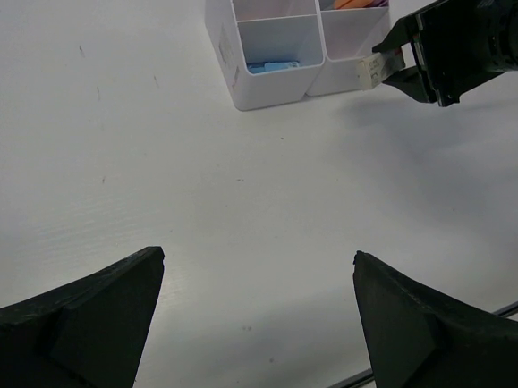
> Could a parallel gripper set to 5 centimetres close around the small white eraser near 376,67?
yes
> Estimate the actual length of the small white eraser near 376,67.
around 5 centimetres
> What's the distance to the small white eraser near 376,67 from the camera position?
around 35 centimetres
